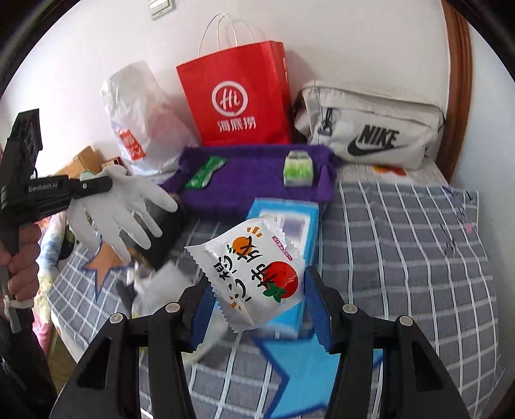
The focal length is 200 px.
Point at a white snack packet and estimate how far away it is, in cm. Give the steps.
Location: (253, 267)
Endpoints: (230, 229), (279, 314)
Size in pixels = sqrt((279 - 230)^2 + (314 - 229)^2) = 98 px
Actual size: about 6.0 cm
Depth = focal length * actual size / size in pixels = 200 * 6.0 / 98 = 12.2 cm
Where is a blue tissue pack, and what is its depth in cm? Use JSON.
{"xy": [297, 217], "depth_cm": 23.6}
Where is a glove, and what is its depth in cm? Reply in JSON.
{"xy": [109, 210], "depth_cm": 18.2}
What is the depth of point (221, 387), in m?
0.159
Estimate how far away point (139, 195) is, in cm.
21.0
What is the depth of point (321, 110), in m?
0.361
